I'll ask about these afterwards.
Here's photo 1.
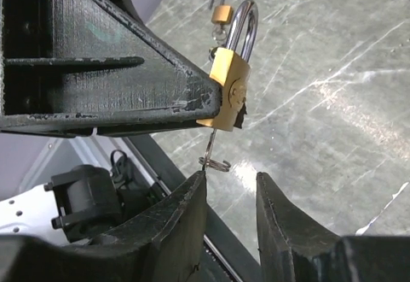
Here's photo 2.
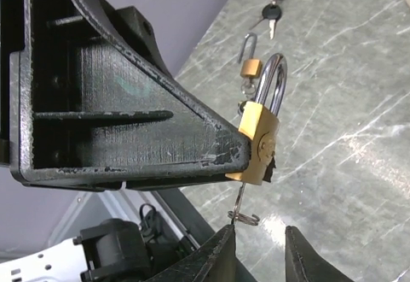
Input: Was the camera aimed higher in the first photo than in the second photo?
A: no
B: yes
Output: A
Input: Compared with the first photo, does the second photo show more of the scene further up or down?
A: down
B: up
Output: B
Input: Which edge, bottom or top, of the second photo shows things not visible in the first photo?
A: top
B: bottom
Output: A
